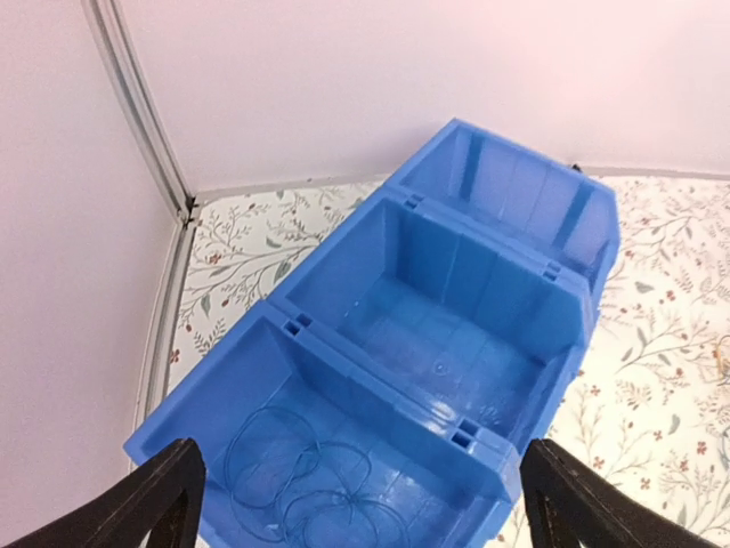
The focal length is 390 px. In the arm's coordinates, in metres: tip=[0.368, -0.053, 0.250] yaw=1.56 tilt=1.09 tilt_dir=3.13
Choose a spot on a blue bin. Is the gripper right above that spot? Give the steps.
Blue bin: at (429, 280)
Spot straight below the gripper: (365, 503)
Error right in the image ~ 0.067 m
Error up in the image ~ 0.211 m
Image right, in the arm's axes = (cos(yaw), sin(yaw)) = (cos(1.56), sin(1.56)) = (0.011, 1.000)
Image up, in the arm's axes = (-sin(yaw), cos(yaw)) = (-1.000, 0.011)
Move = error right * image right + error up * image up = 0.067 * (0.011, 1.000) + 0.211 * (-1.000, 0.011) = (-0.210, 0.069) m
Target = tip + move = (0.368, -0.053) + (-0.210, 0.069) = (0.158, 0.016) m
Distance to move = sqrt((-0.210)**2 + 0.069**2) = 0.221 m
Lined up (within 0.02 m)? 0.221 >= 0.02, so no
